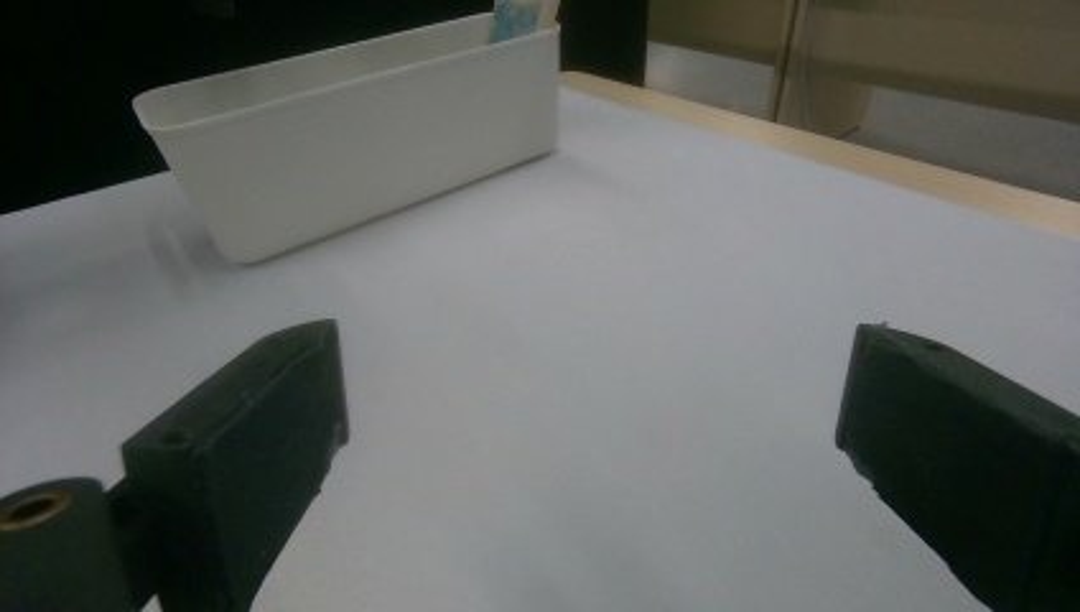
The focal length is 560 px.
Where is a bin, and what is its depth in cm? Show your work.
Pixel: (357, 126)
Opposite edges: (179, 182), (556, 85)
Size in the image = sqrt((556 - 179)^2 + (182 - 85)^2) = 389 px
Actual size ≈ 25.8 cm
Depth = focal length * actual size / size in the image = 560 * 25.8 / 389 = 37.1 cm
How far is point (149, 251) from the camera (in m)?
0.380
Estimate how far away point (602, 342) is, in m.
0.274
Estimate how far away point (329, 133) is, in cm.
33.6
